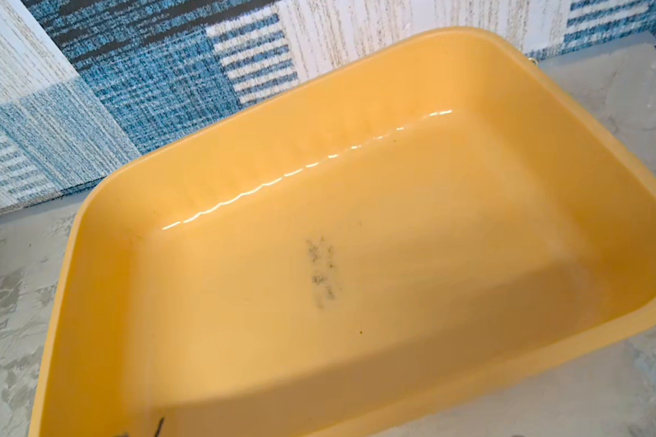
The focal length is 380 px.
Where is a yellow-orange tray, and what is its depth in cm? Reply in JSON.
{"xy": [369, 324], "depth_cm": 26.4}
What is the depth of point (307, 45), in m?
0.369
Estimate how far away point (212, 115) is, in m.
0.424
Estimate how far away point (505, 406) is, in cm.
21.6
